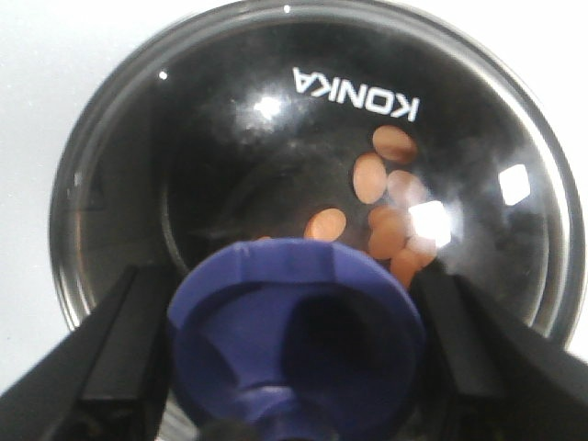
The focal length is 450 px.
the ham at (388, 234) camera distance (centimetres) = 23.6
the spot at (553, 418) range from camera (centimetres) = 6.7
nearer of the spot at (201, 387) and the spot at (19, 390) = spot at (19, 390)
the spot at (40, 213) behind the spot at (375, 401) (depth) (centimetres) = 15.9
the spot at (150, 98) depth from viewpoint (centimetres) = 19.0
